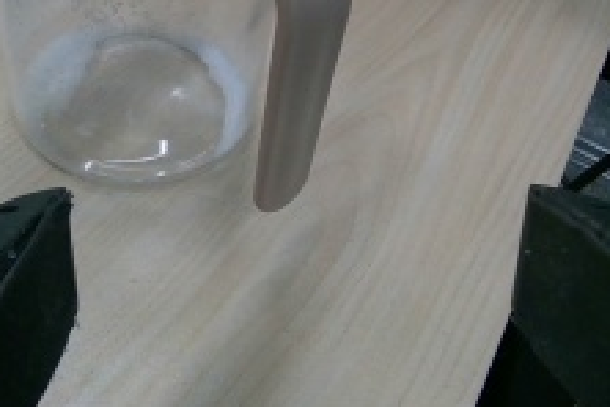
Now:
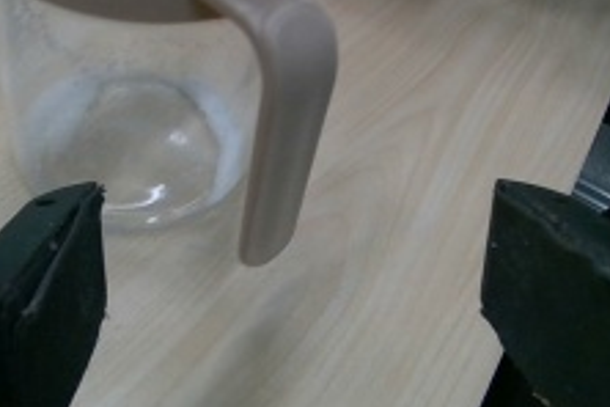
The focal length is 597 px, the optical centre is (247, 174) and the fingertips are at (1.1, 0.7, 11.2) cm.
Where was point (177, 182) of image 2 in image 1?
[183, 136]
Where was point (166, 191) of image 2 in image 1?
[172, 144]
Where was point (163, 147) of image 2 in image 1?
[166, 101]
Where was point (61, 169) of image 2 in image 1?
[65, 127]
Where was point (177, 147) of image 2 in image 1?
[180, 101]
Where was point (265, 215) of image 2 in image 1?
[281, 156]
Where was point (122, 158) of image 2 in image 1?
[125, 113]
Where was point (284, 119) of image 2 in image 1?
[301, 49]
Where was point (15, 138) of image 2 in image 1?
[15, 97]
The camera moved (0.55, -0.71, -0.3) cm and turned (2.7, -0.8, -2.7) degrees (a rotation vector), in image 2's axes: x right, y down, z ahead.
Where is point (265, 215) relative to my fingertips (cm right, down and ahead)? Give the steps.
Match in image 1: (281, 156)
Lens distortion: small
With the camera's turn undone = (281, 156) rotated by (-2.7, 0.8, 2.7) degrees = (290, 186)
Shift in y = 186 - 215 = -29 px
Pixels from centre = 186 - 174 = 12 px
Depth = (focal length * move down - pixels from centre * move ahead) / shift = (597 * (-0.71) - 12 * (-0.3)) / (-29) = (-423.87 - (-3.6)) / (-29) = -420.27 / (-29) = 14.5 cm
Right of the camera = (x - centre x) * depth / focal length = (265 - 247) * 14.5 / 597 = 0.4 cm
Down from the camera = (y - centre y) * depth / focal length = (215 - 174) * 14.5 / 597 = 1.0 cm
Offset = (right, down, depth) - fingertips = (0.4, 1.0, 14.5) - (1.1, 0.7, 11.2) = (-0.7, 0.3, 3.3) cm
Between the fingers? no
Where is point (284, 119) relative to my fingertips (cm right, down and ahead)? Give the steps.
Match in image 1: (301, 49)
Lens distortion: small
With the camera's turn undone = (301, 49) rotated by (-2.7, 0.8, 2.7) degrees = (314, 81)
Shift in y = 81 - 119 = -38 px
Pixels from centre = 81 - 174 = -93 px
Depth = (focal length * move down - pixels from centre * move ahead) / shift = (597 * (-0.71) - (-93) * (-0.3)) / (-38) = (-423.87 - 27.9) / (-38) = -451.77 / (-38) = 11.9 cm
Right of the camera = (x - centre x) * depth / focal length = (284 - 247) * 11.9 / 597 = 0.7 cm
Down from the camera = (y - centre y) * depth / focal length = (119 - 174) * 11.9 / 597 = -1.1 cm
Offset = (right, down, depth) - fingertips = (0.7, -1.1, 11.9) - (1.1, 0.7, 11.2) = (-0.4, -1.8, 0.7) cm
Between the fingers? maybe
